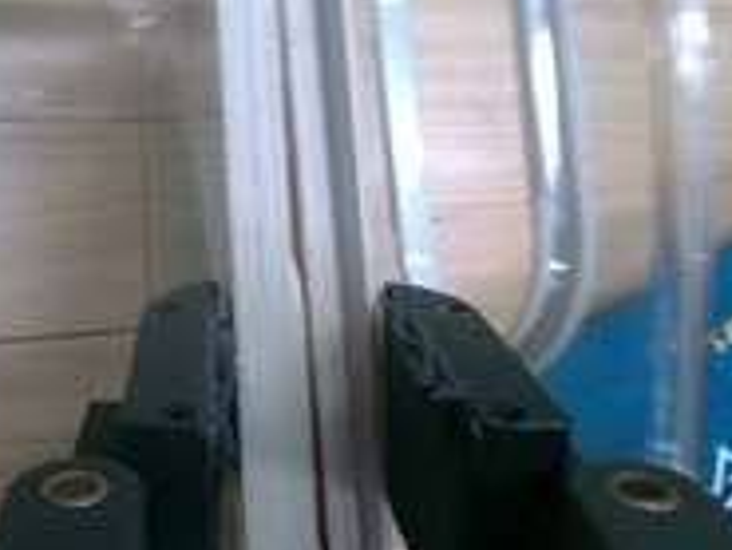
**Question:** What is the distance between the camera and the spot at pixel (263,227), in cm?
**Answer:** 10.8

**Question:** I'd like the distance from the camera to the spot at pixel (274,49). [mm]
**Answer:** 117

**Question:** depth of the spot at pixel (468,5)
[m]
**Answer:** 0.280

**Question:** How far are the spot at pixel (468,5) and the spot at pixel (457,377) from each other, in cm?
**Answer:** 21.2

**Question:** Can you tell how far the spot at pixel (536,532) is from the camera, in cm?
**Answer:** 8.5

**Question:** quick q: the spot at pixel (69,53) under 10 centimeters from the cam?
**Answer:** no

